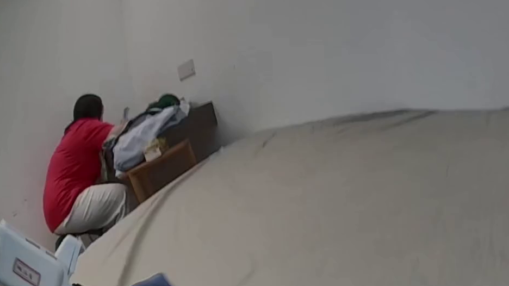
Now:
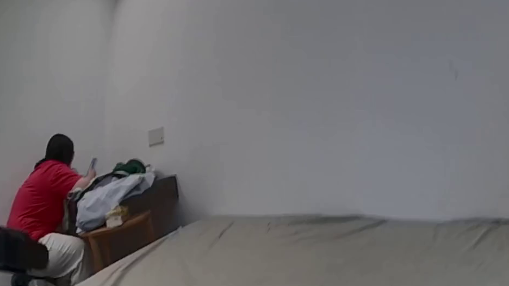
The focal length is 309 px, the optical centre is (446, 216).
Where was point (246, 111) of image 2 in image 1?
[276, 23]
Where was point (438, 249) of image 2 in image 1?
[492, 131]
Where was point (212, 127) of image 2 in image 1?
[243, 46]
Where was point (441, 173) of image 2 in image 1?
[489, 60]
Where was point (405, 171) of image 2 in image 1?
[451, 60]
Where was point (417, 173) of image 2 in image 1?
[463, 61]
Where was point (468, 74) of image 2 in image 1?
out of view
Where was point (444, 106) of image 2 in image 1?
out of view
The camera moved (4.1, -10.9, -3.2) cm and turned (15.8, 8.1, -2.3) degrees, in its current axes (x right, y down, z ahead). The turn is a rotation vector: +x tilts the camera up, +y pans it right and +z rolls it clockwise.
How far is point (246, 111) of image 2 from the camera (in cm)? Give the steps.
In image 1: (276, 23)
Lens distortion: too large to triangulate
Depth by eye ≈ 127.8 cm
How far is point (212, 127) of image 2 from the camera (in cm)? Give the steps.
In image 1: (243, 46)
Lens distortion: too large to triangulate
Depth by eye ≈ 129.7 cm
